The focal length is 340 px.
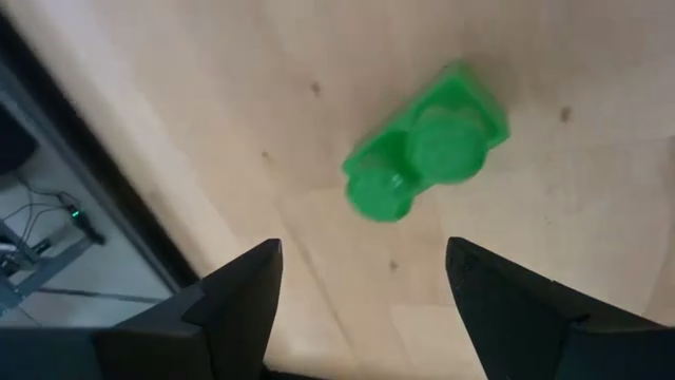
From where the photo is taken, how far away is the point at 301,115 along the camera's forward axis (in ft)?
0.53

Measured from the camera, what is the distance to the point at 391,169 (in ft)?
0.39

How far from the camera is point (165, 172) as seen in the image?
221 mm

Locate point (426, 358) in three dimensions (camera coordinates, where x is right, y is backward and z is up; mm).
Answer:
(61, -239, -116)

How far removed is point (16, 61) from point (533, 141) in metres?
0.27

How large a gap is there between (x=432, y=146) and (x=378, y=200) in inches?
1.15

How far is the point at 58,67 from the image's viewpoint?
20.0cm

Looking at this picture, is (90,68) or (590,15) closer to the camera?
(590,15)

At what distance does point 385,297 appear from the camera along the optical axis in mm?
216

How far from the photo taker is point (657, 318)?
0.16 meters

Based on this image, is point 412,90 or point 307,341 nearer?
point 412,90

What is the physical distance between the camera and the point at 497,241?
0.16 meters

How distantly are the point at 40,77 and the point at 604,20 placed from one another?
0.28m

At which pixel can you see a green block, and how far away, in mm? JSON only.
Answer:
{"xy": [427, 143], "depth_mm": 109}

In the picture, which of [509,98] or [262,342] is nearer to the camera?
[262,342]

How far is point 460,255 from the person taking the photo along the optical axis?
3.75 inches

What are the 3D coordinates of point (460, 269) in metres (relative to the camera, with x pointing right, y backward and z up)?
(0.033, -0.095, -0.021)

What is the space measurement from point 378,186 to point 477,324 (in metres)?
0.06
